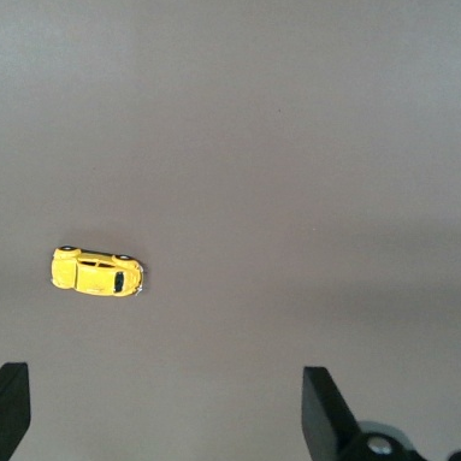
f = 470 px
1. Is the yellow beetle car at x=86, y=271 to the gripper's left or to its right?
Left.
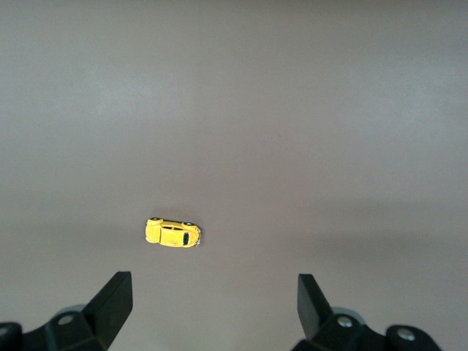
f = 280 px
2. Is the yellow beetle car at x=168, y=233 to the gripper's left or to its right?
Left.
